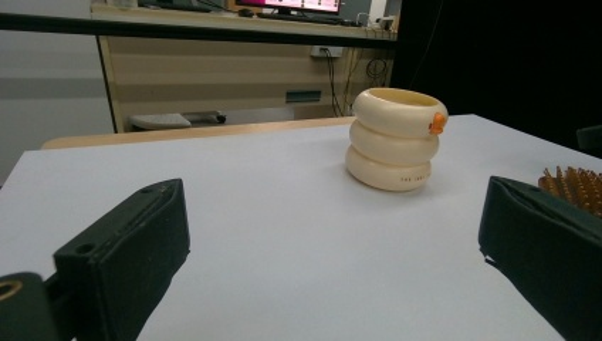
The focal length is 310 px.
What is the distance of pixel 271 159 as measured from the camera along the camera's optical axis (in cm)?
39.7

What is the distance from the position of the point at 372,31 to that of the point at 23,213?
1.570 m

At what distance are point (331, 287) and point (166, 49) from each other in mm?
1334

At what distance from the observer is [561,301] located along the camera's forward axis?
0.217ft

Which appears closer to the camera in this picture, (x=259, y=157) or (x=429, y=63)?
(x=259, y=157)

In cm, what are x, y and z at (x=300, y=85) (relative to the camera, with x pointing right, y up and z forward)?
(-0.7, 44.9, 163.4)

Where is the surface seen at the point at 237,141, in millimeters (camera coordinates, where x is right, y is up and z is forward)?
(-91, 42, 440)

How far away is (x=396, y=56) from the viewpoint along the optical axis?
1.540 m

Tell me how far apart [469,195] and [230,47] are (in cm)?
128.2

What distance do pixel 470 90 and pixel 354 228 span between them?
3.599 feet

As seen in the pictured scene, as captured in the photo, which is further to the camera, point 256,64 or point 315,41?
point 256,64

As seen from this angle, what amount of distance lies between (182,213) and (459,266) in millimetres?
243

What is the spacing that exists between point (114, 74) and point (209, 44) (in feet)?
1.316

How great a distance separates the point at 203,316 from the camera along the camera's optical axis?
0.190 meters

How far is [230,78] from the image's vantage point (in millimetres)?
1454

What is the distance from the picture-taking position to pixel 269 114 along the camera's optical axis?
65.13 inches

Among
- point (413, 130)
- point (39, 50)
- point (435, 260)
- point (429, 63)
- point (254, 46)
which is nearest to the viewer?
point (435, 260)

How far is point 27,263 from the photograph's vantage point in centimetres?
21.3

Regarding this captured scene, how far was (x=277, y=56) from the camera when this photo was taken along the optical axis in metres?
1.497

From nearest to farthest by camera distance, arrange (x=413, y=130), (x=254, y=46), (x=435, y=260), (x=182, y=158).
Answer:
(x=435, y=260) → (x=413, y=130) → (x=182, y=158) → (x=254, y=46)

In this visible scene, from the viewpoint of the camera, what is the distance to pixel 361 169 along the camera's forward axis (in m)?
0.351

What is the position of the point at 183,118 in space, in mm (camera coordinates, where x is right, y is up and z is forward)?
(-740, 328, 1935)

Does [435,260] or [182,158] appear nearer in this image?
[435,260]
